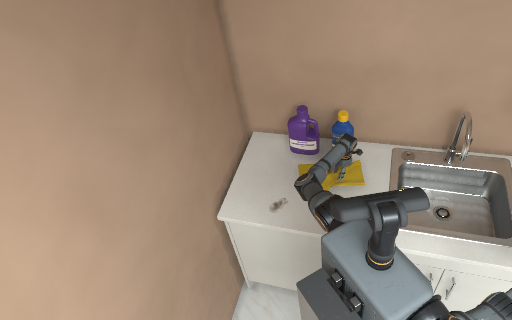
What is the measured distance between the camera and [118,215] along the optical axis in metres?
1.176

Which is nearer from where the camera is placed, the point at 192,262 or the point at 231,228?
the point at 192,262

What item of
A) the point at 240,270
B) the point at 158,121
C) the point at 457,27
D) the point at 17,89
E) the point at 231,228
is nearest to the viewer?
the point at 17,89

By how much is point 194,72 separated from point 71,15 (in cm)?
65.7

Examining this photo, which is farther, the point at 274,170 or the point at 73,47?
the point at 274,170

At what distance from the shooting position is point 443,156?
186.8 centimetres

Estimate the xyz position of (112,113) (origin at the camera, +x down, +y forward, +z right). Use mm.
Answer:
(-137, 1096, -423)

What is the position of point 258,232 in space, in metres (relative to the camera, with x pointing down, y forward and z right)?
(0.370, 1.895, 0.013)

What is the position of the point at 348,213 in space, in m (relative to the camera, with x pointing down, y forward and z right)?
(0.119, 0.823, 0.205)

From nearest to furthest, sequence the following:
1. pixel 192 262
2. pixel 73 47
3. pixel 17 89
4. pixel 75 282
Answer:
pixel 17 89
pixel 73 47
pixel 75 282
pixel 192 262

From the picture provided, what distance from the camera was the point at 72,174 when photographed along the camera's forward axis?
976mm

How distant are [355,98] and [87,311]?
1.442 m

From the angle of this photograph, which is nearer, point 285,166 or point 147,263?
point 147,263

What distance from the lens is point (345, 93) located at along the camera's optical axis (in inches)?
71.98

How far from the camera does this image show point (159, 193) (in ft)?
4.564

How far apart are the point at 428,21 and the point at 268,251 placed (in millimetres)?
1328

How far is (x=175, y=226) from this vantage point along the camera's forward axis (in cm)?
153.7

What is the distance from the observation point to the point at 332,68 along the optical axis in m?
1.747

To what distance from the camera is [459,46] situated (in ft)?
4.934

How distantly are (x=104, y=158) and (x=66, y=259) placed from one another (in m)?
0.293

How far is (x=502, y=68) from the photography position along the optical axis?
1.518 m

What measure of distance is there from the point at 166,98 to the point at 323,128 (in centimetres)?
97.1

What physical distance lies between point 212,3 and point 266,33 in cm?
27.4
